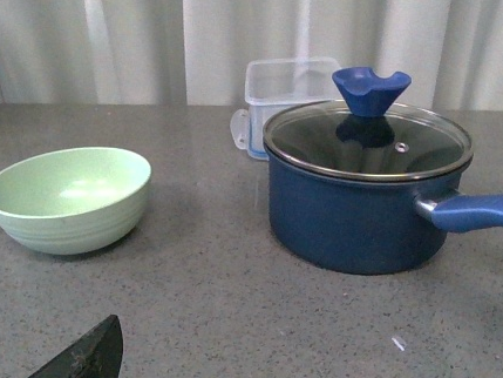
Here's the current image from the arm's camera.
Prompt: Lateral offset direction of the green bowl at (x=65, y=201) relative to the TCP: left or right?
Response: left

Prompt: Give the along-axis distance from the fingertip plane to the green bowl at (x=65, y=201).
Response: 30.5 centimetres

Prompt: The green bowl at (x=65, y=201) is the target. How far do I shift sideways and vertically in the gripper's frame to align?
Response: left 19.6 centimetres and down 12.7 centimetres

